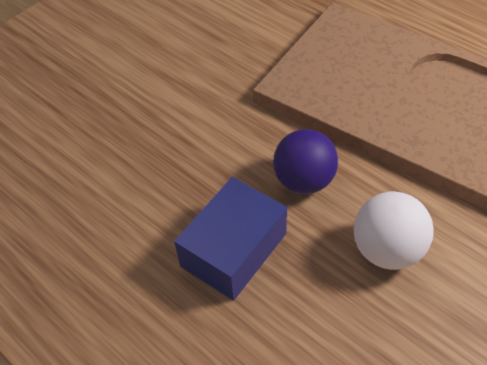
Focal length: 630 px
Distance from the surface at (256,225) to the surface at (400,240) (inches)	3.1 inches
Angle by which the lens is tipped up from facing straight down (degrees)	37°
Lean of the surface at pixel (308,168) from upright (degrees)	39°
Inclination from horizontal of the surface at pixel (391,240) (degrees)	49°
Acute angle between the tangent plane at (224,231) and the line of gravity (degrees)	90°
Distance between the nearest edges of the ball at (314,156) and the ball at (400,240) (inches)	1.1 inches
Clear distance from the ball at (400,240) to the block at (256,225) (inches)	1.5 inches
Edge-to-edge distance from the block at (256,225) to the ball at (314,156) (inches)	0.8 inches
